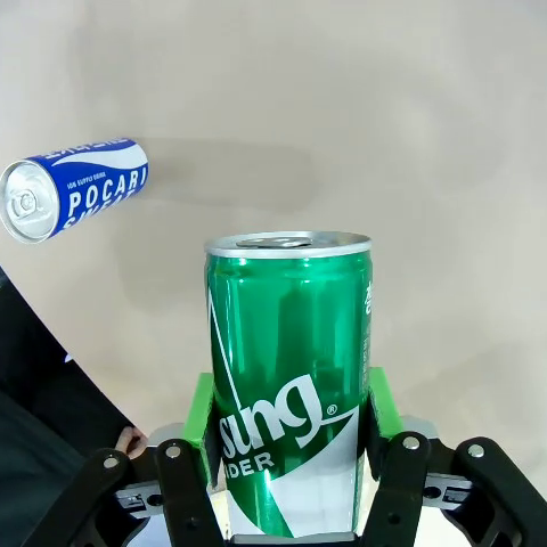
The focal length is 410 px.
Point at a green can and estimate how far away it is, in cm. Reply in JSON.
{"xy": [290, 293], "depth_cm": 10.6}
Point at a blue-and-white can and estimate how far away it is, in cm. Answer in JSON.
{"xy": [57, 188], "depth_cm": 20.4}
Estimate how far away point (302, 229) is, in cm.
33.1
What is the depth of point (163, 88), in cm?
29.7
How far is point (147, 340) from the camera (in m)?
0.390
